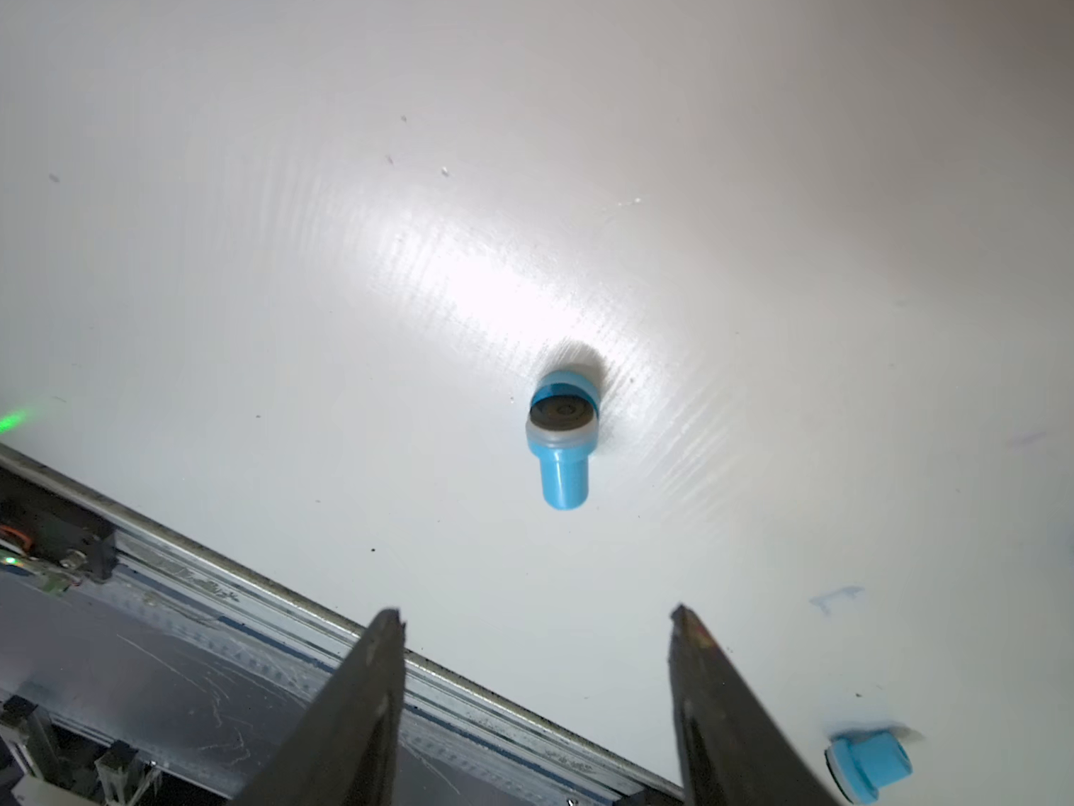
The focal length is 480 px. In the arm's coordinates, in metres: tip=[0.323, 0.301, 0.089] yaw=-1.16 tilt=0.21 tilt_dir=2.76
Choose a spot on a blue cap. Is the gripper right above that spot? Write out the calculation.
Blue cap: pixel (867, 760)
Where the gripper would land: (575, 379)
Error right in the image ~ 0.168 m
Error up in the image ~ -0.206 m
Image right, in the arm's axes = (cos(yaw), sin(yaw)) = (cos(-1.16), sin(-1.16)) = (0.399, -0.917)
Image up, in the arm's axes = (-sin(yaw), cos(yaw)) = (0.917, 0.399)
Move = error right * image right + error up * image up = 0.168 * (0.399, -0.917) + (-0.206) * (0.917, 0.399) = (-0.122, -0.236) m
Target = tip + move = (0.323, 0.301) + (-0.122, -0.236) = (0.201, 0.065) m
Distance to move = sqrt((-0.122)**2 + (-0.236)**2) = 0.266 m
Lined up (within 0.02 m)? 0.266 >= 0.02, so no
